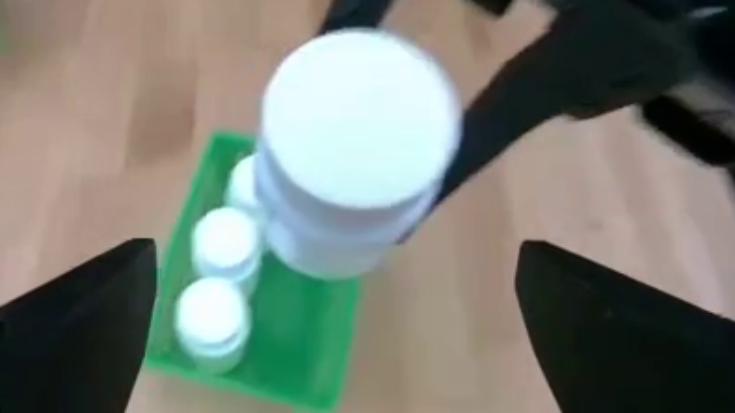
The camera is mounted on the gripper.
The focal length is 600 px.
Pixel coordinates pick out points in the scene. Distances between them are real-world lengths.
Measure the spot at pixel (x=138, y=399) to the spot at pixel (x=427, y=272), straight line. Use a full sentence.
The distance of the spot at pixel (x=138, y=399) from the spot at pixel (x=427, y=272) is about 0.203 m.
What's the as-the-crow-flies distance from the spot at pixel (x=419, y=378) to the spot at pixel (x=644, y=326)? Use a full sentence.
A straight line from the spot at pixel (x=419, y=378) to the spot at pixel (x=644, y=326) would be 0.317 m long.
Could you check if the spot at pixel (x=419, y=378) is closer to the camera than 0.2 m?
No.
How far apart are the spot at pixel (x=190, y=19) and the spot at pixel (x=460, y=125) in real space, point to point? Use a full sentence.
The distance from the spot at pixel (x=190, y=19) to the spot at pixel (x=460, y=125) is 0.411 m.
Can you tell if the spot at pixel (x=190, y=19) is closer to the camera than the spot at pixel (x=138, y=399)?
No.
